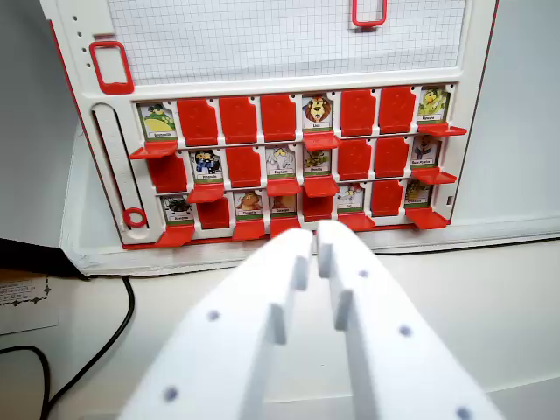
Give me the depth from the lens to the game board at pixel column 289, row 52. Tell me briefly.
Roughly 8.7 inches.
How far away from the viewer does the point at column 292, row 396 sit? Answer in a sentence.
It's about 10.4 inches away.
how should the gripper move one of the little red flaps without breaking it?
push it gently along its hinge with a closed fingertip rather than yanking on it.
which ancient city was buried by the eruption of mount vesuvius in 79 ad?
pompeii was buried by that eruption, along with nearby towns such as herculaneum.
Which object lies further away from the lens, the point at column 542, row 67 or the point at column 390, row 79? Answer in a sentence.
The more distant is the point at column 542, row 67.
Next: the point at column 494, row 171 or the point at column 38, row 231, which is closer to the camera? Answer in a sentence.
The point at column 38, row 231 is closest.
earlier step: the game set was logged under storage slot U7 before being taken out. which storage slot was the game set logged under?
slot U7
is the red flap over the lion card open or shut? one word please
open
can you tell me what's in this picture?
a white gripper is reaching toward a red and white board with rows of small character cards and red flaps, on a white surface with a black cable nearby.
